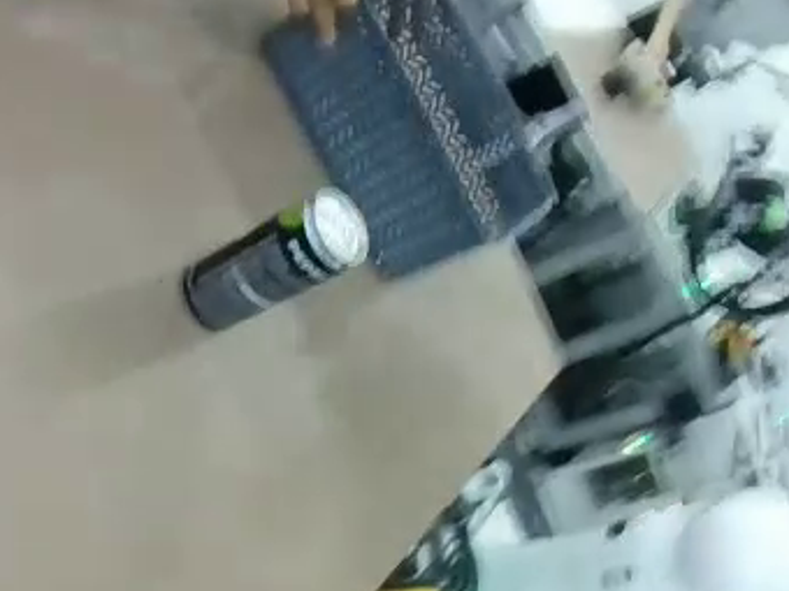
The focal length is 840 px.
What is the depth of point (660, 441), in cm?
256.8
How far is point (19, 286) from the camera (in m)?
0.509
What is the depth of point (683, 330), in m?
2.283
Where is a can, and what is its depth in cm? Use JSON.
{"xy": [314, 242], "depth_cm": 54.1}
